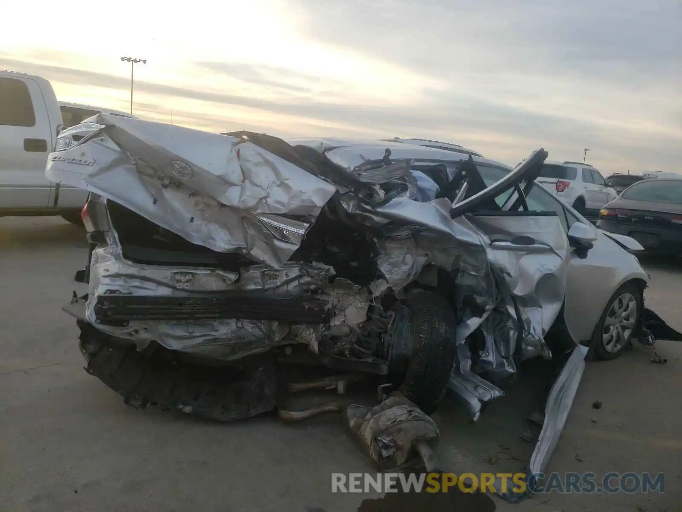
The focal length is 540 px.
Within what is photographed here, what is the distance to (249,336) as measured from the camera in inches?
117

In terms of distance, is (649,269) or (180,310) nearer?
(180,310)

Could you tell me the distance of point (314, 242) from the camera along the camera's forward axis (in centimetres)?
312

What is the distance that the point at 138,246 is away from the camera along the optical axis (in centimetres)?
279

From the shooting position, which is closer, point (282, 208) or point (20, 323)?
point (282, 208)

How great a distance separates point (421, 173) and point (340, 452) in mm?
1787

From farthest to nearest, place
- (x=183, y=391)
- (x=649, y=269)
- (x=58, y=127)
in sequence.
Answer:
(x=649, y=269) > (x=58, y=127) > (x=183, y=391)

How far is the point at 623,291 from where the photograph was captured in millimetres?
4324

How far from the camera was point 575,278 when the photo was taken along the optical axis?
385cm

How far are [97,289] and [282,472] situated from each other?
130cm

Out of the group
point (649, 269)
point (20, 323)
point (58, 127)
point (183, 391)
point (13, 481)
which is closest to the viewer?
point (13, 481)

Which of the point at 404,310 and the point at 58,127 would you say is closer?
the point at 404,310

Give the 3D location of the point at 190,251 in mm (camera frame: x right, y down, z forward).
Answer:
(-796, -26, 2846)

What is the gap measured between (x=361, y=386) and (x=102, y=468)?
160cm

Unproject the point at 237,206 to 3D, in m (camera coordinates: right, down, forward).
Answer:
(-0.52, -0.25, 2.70)

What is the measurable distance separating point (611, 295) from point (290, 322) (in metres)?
2.67

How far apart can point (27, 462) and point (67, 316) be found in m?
2.17

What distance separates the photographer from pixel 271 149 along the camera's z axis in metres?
3.21

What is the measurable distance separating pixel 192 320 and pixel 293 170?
3.13 feet

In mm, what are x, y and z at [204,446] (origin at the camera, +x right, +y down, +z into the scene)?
(-718, 1003, 2830)

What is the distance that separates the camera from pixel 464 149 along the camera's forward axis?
191 inches

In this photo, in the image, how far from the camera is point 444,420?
3.31 metres

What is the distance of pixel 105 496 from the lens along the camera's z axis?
238 centimetres
